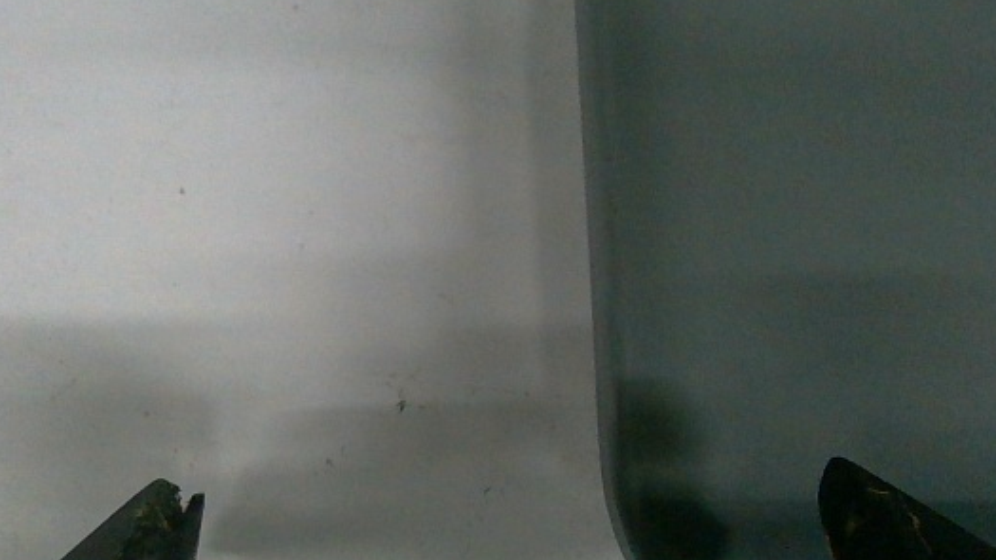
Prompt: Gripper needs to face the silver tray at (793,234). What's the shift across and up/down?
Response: Right: 49 millimeters / up: 22 millimeters

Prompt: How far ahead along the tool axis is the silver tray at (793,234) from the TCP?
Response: Approx. 35 millimeters

